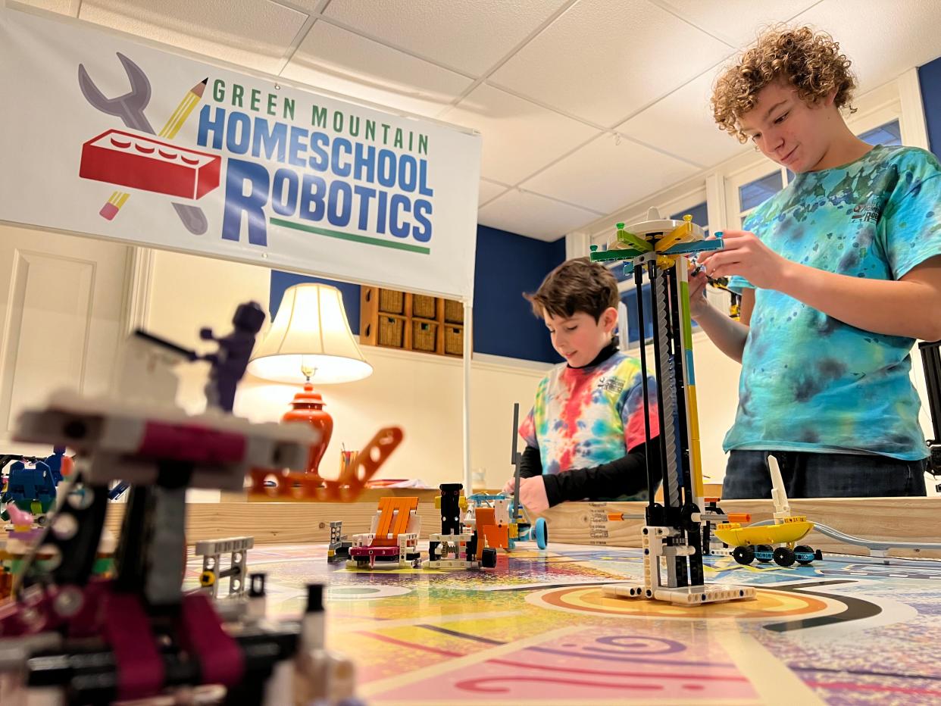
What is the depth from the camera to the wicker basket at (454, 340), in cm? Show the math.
Edge pixels: (453, 325), (453, 355)
True size parallel to the image plane ~ 16.0 cm
Size in pixels = 355 - 325 = 30 px
Focal length ~ 670 px
Depth = focal length * true size / size in pixels = 670 * 16.0 / 30 = 357.3 cm
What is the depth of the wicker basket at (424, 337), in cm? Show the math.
Edge pixels: (424, 319), (424, 352)
True size parallel to the image plane ~ 16.5 cm
Size in pixels = 352 - 319 = 33 px
Depth = focal length * true size / size in pixels = 670 * 16.5 / 33 = 335.0 cm
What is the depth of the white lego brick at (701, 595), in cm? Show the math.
Edge pixels: (648, 597), (754, 590)
True size parallel to the image plane ~ 7.9 cm
Size in pixels = sqrt((754 - 648)**2 + (597 - 590)**2) = 106 px
Depth = focal length * true size / size in pixels = 670 * 7.9 / 106 = 49.9 cm
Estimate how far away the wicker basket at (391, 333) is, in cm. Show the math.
Edge pixels: (391, 315), (391, 348)
True size parallel to the image plane ~ 16.3 cm
Size in pixels = 348 - 315 = 33 px
Depth = focal length * true size / size in pixels = 670 * 16.3 / 33 = 330.9 cm
